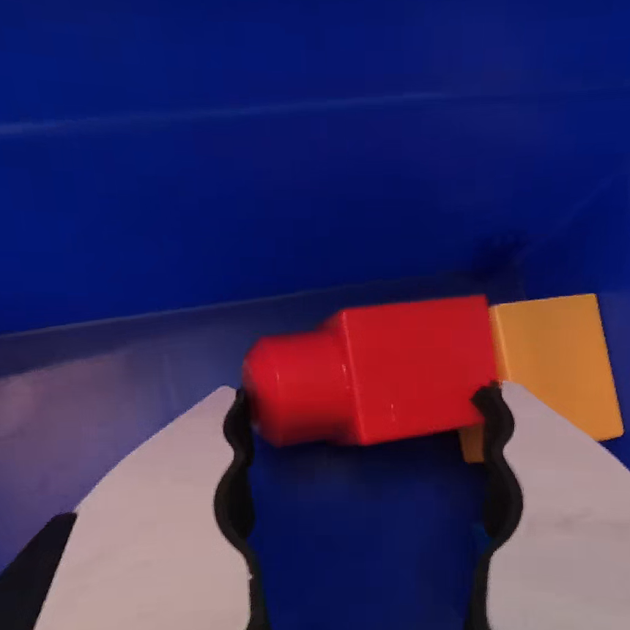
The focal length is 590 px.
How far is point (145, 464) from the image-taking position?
10.0 centimetres

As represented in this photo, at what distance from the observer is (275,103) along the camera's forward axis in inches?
3.94

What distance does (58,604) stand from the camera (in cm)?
7.2

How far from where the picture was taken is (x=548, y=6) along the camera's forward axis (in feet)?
0.299

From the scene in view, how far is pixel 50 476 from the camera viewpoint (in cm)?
15.3

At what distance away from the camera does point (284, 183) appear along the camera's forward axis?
121mm

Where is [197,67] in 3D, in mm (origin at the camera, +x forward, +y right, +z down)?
(91, -15, -31)

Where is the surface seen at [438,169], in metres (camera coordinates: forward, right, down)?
(0.126, 0.026, -0.027)

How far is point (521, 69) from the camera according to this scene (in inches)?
4.03

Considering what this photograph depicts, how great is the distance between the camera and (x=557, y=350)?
0.137m

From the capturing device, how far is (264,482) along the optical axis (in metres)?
0.158
